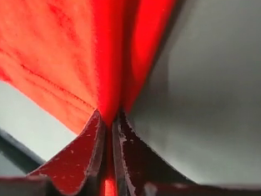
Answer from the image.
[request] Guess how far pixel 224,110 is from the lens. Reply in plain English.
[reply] Measured from the camera, pixel 224,110 is 109 mm away.
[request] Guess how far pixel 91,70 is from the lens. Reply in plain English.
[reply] Measured from the camera, pixel 91,70 is 137 mm away.
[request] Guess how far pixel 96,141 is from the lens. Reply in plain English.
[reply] Measured from the camera, pixel 96,141 is 103 mm away.
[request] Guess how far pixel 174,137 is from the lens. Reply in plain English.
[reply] Measured from the camera, pixel 174,137 is 134 mm away.
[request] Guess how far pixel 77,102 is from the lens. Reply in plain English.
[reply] Measured from the camera, pixel 77,102 is 160 mm away.
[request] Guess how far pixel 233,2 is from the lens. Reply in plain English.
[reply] Measured from the camera, pixel 233,2 is 87 mm away.
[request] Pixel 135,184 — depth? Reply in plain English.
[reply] Pixel 135,184 sits 71 mm from the camera.
